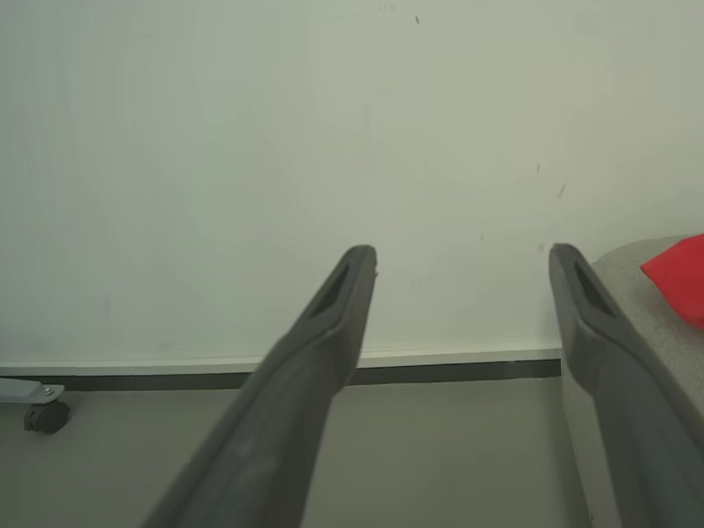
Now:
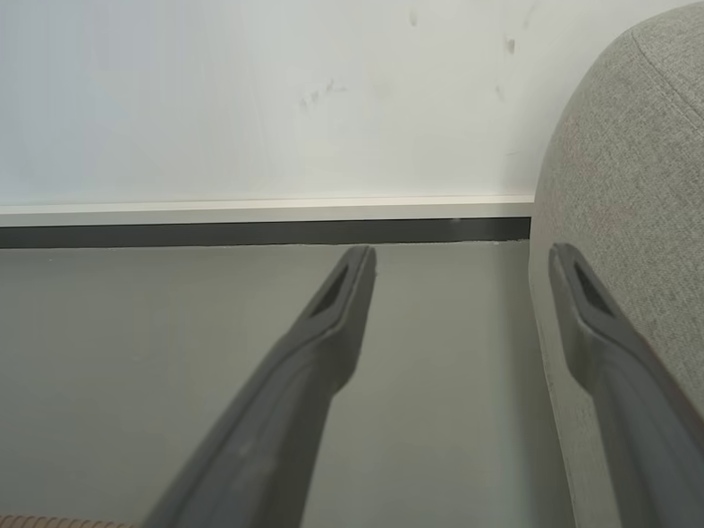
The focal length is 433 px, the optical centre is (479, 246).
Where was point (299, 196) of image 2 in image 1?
[402, 350]
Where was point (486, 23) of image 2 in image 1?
[521, 246]
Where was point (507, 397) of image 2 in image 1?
[553, 489]
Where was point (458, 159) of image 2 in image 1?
[508, 322]
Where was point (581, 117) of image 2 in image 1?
hidden
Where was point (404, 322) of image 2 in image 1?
[476, 438]
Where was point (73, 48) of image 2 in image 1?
[281, 269]
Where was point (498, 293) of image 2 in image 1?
[541, 414]
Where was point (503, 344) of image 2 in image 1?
[547, 451]
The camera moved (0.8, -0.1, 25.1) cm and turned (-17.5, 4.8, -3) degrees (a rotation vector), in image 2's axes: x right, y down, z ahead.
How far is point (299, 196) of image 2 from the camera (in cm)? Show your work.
In image 1: (402, 350)
Lens distortion: small
Corrected for the turn = (402, 350) rotated by (17.5, -4.8, 3) degrees = (364, 211)
Parallax in x = 364 − 299 = 65 px
Pixels from centre = 364 − 479 = -115 px
Depth = (focal length × move right − pixels from centre × move ahead) ÷ parallax = (433 × 0.8 − (-115) × 25.1) ÷ 65 = (346.4 − (-2886.5)) ÷ 65 = 3232.9 ÷ 65 = 49.7 cm
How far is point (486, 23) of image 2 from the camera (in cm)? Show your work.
In image 1: (521, 246)
Lens distortion: small
Corrected for the turn = (521, 246) rotated by (17.5, -4.8, 3) degrees = (489, 111)
Parallax in y = 111 − 23 = 88 px
Pixels from centre = 111 − 246 = -135 px
Depth = (focal length × move down − pixels from centre × move ahead) ÷ parallax = (433 × (-0.1) − (-135) × 25.1) ÷ 88 = (-43.3 − (-3388.5)) ÷ 88 = 3345.2 ÷ 88 = 38.0 cm
